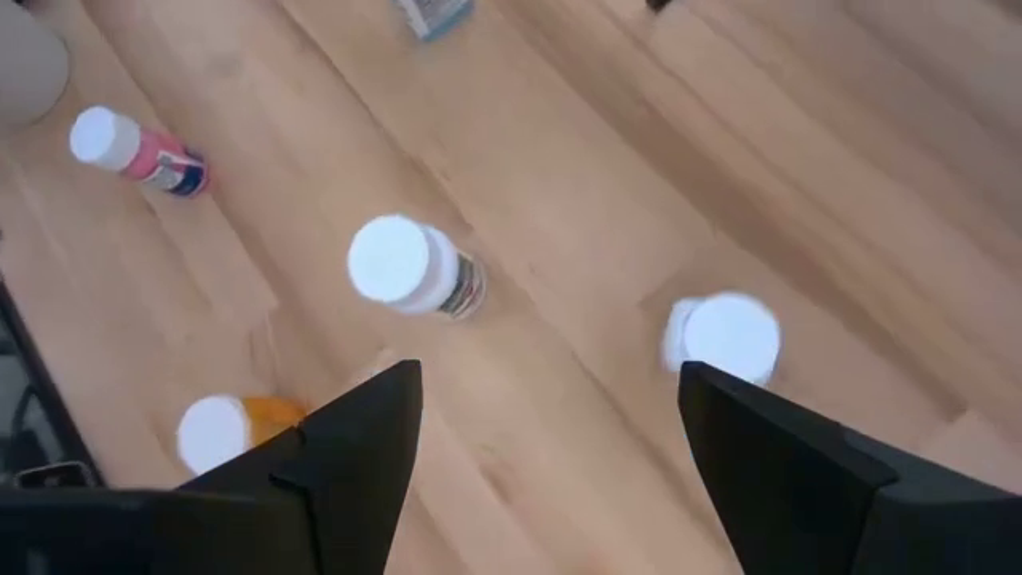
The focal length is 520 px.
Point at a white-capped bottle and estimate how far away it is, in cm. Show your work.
Position in the image: (412, 272)
Edges: (401, 312), (434, 228)
Size in the image = sqrt((434 - 401)^2 + (312 - 228)^2) = 90 px
Physical size ≈ 4.5 cm
Distance from the camera = focal length * physical size / size in the image = 520 * 4.5 / 90 = 26.0 cm
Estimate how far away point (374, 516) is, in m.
0.08
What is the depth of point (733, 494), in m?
0.09
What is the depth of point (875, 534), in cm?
5.7
